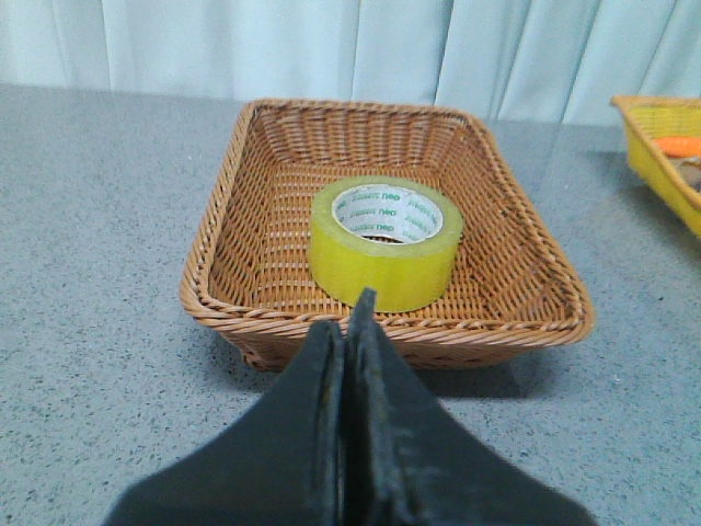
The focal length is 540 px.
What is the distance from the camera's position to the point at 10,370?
32.5 cm

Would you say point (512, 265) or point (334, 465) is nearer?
point (334, 465)

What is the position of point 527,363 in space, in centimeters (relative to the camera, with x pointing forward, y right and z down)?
(36.7, 12.0, 8.5)

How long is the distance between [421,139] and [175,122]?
300mm

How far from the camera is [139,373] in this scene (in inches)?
13.08

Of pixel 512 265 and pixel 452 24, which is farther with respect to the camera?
pixel 452 24

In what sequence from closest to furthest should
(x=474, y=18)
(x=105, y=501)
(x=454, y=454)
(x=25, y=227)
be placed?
(x=454, y=454)
(x=105, y=501)
(x=25, y=227)
(x=474, y=18)

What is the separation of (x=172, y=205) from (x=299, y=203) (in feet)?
0.382

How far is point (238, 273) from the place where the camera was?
1.228 feet

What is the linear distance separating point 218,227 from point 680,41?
0.684m

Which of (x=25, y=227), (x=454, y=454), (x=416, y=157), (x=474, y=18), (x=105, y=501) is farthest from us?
(x=474, y=18)

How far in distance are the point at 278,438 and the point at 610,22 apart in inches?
30.39

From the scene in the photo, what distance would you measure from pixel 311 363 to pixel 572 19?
736 millimetres

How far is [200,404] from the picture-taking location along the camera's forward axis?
31.7 centimetres

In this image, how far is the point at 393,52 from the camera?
69.8cm

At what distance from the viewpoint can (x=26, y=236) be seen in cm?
44.0

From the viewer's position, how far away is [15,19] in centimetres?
65.9

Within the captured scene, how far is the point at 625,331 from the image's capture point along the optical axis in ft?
1.325

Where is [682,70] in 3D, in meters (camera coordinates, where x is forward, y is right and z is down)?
(0.748, 0.458, -0.232)

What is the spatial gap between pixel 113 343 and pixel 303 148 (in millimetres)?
288

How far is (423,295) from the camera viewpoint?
14.59 inches

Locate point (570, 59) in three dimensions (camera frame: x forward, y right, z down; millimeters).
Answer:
(734, 297, -243)

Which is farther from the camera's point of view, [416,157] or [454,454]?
[416,157]
